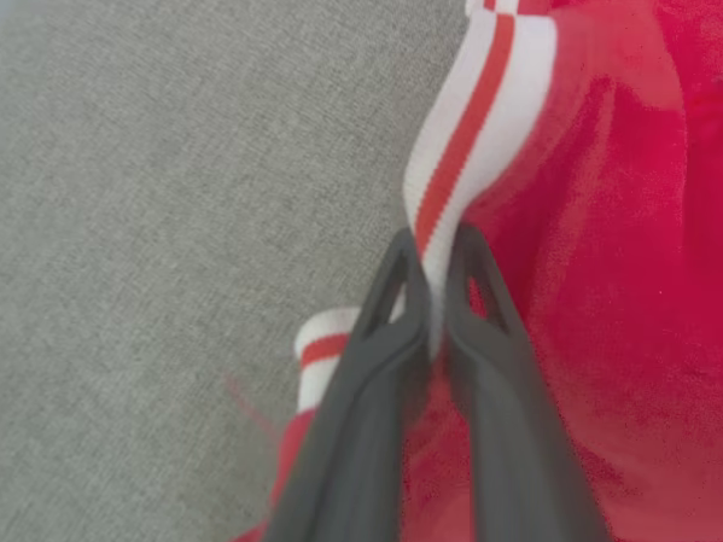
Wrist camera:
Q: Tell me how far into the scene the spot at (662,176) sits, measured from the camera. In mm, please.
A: Roughly 120 millimeters from the viewpoint.
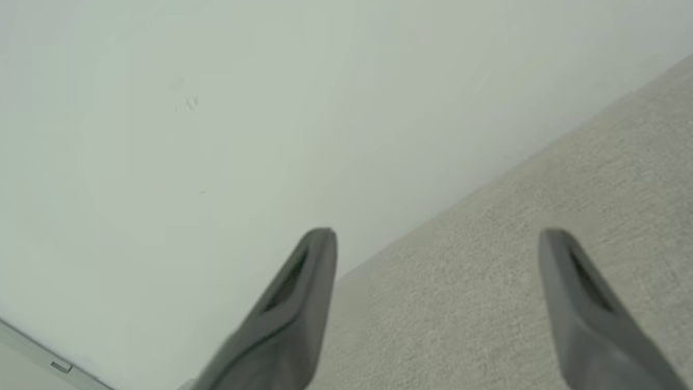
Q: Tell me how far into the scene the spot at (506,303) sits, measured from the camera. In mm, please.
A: Roughly 305 millimeters from the viewpoint.
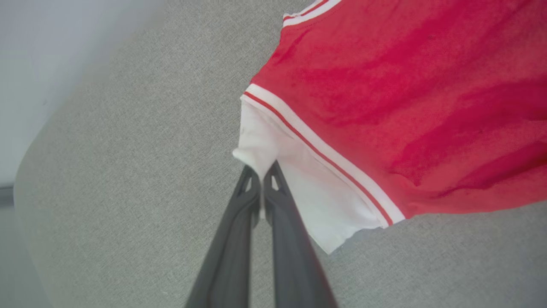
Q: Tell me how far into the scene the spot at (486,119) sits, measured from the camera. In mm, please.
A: Roughly 164 millimeters from the viewpoint.
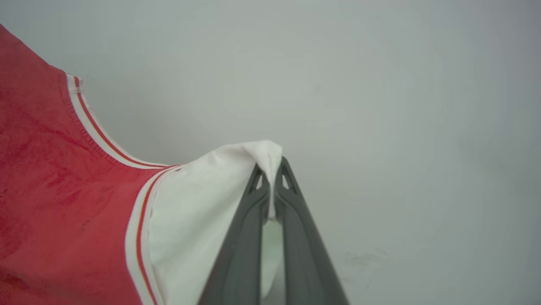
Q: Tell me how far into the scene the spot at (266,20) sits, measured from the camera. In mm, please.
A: Roughly 331 millimeters from the viewpoint.
